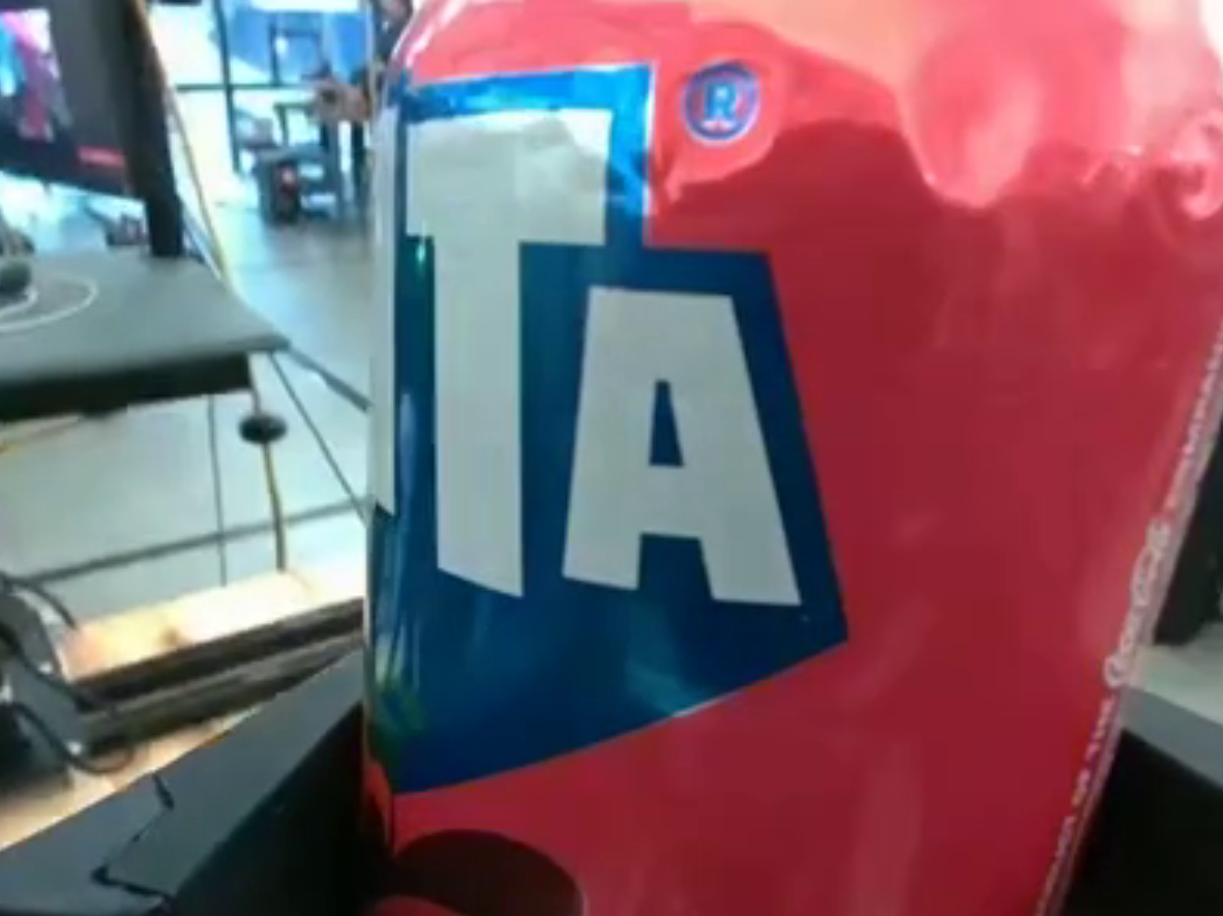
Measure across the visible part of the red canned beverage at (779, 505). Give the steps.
Physical size ≈ 5.6 cm
Edge pixels: (375, 499), (1185, 512)
Apparent size = √((1185 − 375)² + (512 − 499)²) = 810 px
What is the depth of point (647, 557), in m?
0.061
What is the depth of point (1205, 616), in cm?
241.5
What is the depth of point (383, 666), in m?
0.076
